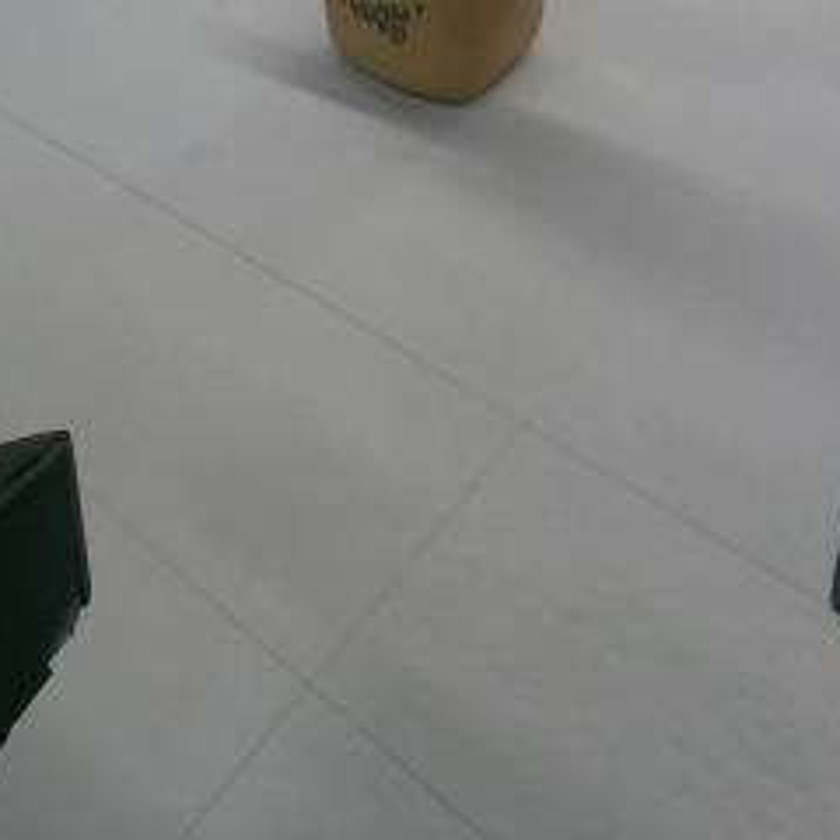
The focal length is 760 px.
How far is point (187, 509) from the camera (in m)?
0.213
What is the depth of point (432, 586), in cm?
19.6
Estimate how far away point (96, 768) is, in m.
0.179
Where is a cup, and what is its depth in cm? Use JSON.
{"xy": [432, 43], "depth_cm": 26.9}
